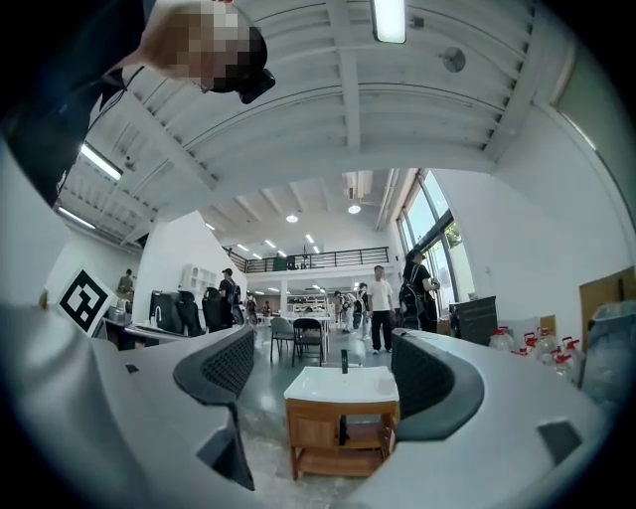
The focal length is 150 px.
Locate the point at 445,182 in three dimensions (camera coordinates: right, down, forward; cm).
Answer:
(258.0, -149.3, 230.6)

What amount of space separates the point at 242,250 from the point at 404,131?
8.065 m

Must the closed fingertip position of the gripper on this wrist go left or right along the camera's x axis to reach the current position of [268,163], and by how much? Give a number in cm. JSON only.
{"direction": "left", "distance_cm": 59.9}

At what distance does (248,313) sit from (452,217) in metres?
6.328

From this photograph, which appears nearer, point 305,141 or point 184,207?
point 305,141

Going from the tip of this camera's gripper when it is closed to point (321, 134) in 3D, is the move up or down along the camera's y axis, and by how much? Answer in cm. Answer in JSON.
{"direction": "up", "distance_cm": 133.0}

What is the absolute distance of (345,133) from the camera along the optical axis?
1.297 meters

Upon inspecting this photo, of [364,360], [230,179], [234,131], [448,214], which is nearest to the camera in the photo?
[234,131]

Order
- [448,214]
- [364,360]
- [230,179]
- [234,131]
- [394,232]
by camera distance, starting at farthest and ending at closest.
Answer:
[394,232] → [448,214] → [364,360] → [230,179] → [234,131]

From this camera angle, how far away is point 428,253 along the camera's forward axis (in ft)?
12.974

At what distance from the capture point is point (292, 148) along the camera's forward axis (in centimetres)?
146.5

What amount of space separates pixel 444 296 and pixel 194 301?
526.4cm

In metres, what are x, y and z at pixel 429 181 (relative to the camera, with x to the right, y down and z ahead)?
(3.120, -2.092, 3.366)

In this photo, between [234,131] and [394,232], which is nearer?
[234,131]

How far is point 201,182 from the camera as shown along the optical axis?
5.061ft

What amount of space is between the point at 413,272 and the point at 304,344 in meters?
1.870

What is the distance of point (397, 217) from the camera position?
6.078 metres

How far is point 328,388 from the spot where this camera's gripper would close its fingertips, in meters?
0.953

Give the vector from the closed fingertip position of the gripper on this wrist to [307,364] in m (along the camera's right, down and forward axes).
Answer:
(-0.174, 1.732, 2.031)

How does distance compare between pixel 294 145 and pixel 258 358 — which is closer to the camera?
pixel 294 145

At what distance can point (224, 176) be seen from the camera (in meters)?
1.708

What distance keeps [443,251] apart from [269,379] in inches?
176.15

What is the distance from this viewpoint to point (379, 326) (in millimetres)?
2609

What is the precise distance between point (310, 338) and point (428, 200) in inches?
178.70

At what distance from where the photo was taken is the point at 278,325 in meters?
2.327

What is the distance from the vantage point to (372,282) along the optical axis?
295.7 cm

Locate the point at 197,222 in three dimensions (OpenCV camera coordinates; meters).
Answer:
(-3.416, -0.950, 3.476)
